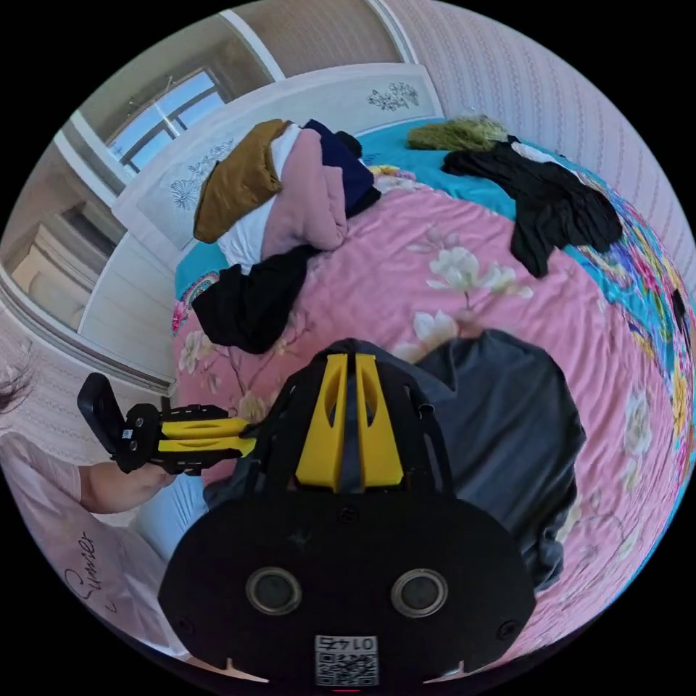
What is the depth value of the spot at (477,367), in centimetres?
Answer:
22.6 cm
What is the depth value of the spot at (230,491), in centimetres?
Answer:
20.6 cm
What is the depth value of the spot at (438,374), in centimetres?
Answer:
23.3 cm
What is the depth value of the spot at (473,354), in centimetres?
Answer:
22.7 cm
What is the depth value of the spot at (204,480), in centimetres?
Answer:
29.3 cm
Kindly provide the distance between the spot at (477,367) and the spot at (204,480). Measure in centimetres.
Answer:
51.0 cm
